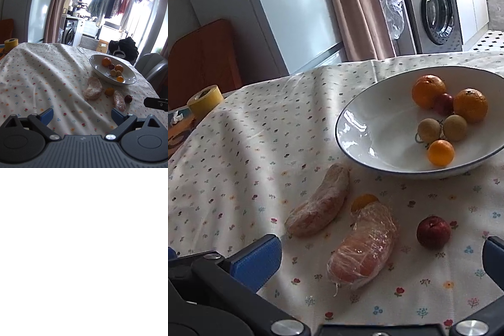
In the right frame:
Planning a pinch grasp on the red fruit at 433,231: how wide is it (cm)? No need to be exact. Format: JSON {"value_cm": 3}
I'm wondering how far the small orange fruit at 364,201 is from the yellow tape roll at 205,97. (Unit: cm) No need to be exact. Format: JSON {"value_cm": 49}
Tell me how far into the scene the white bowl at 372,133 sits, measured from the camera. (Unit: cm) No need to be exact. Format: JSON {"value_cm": 37}
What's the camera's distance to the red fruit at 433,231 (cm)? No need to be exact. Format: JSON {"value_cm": 23}
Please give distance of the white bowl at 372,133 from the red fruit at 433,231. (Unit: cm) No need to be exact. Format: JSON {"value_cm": 17}
